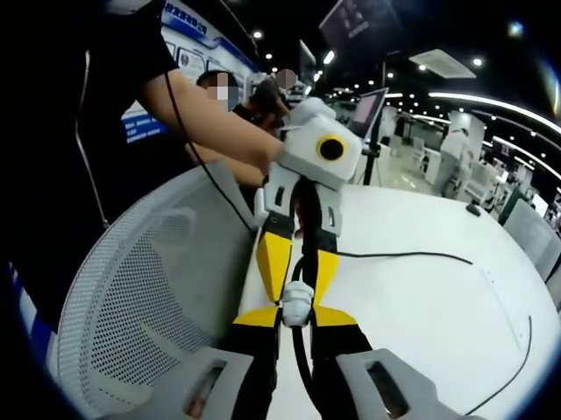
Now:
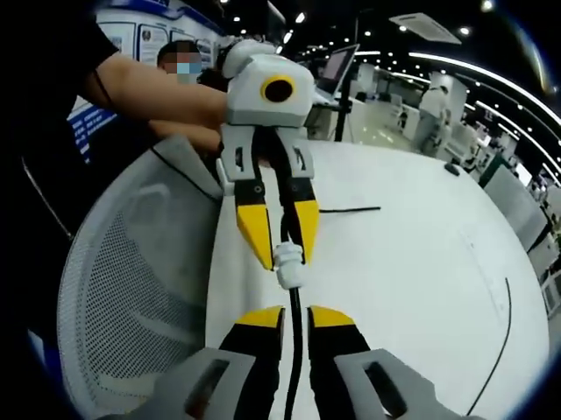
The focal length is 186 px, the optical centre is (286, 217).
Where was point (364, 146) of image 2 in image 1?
[391, 190]
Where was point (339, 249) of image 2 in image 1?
[366, 290]
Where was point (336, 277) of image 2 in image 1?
[361, 317]
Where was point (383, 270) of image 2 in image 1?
[408, 311]
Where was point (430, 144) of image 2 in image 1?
[451, 187]
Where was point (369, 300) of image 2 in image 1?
[393, 340]
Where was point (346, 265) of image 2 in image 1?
[372, 306]
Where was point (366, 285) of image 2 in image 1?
[391, 325]
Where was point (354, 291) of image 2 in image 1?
[379, 331]
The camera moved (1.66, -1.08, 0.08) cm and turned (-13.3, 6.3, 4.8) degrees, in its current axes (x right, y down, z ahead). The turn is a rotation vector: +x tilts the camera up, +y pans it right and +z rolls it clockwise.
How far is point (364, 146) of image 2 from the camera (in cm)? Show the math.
In image 1: (391, 190)
Lens distortion: too large to triangulate
Depth: about 64.4 cm
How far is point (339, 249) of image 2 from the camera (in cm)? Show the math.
In image 1: (366, 290)
Lens distortion: too large to triangulate
Depth: about 30.0 cm
